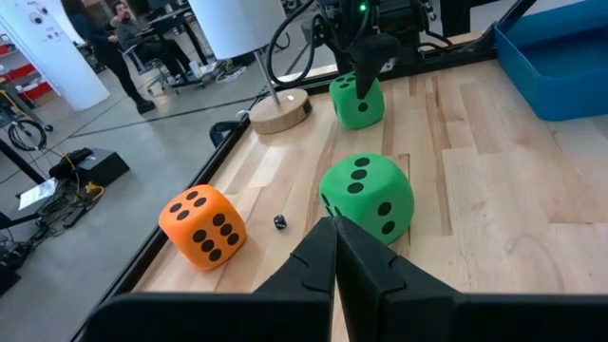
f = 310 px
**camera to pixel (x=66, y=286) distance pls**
194.5 cm

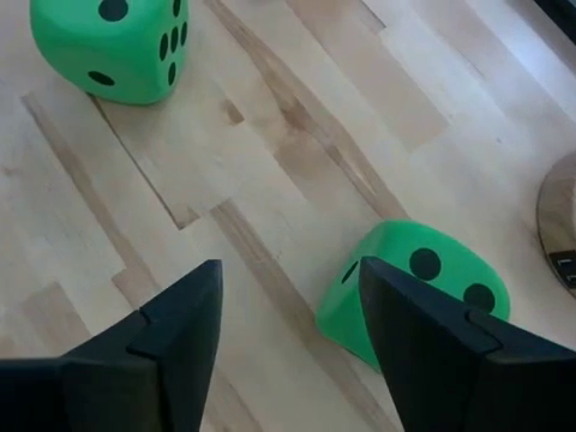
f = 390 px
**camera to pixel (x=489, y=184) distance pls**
31.0 cm

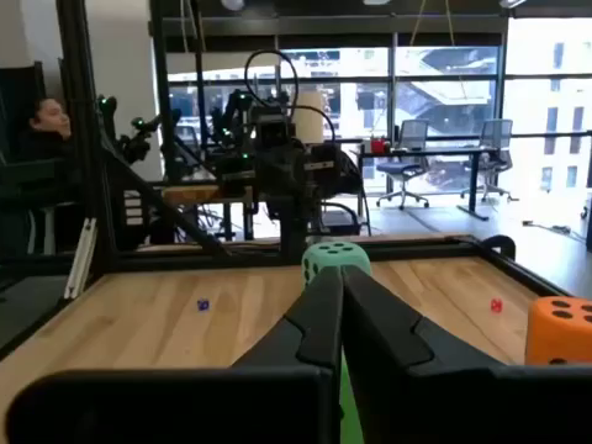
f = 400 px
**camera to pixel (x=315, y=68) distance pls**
455.7 cm

